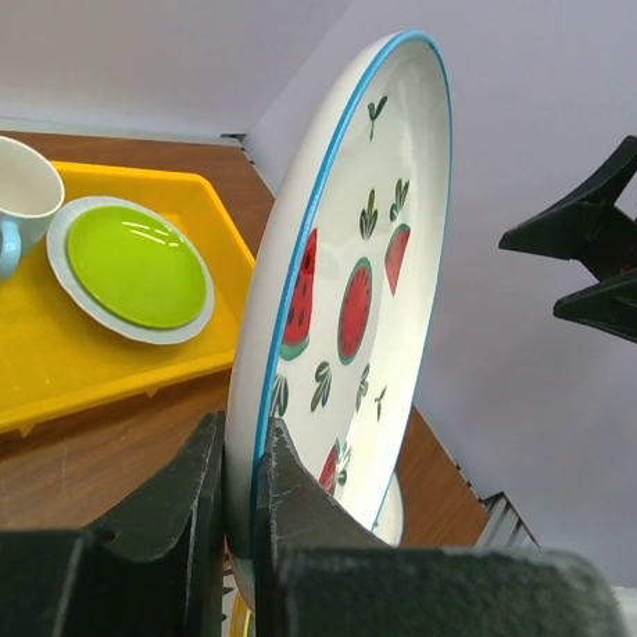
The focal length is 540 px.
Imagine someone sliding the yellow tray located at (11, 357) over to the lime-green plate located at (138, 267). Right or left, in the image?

Right

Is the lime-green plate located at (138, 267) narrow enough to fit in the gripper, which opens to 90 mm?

Nope

